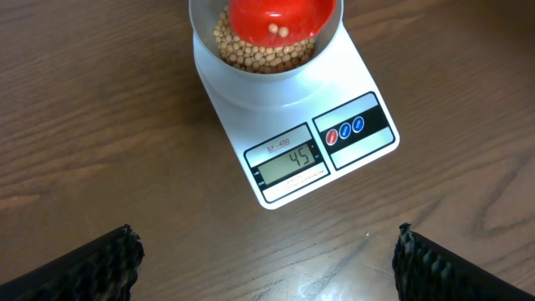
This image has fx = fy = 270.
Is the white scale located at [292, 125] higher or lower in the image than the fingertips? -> The white scale located at [292, 125] is higher in the image.
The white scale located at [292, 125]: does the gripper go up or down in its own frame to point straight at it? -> Go down.
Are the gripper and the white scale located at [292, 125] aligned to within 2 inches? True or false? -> true
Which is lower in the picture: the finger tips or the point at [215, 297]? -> The point at [215, 297] is lower in the picture.
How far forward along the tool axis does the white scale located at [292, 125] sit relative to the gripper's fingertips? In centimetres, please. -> 17.1 centimetres from the fingertips.
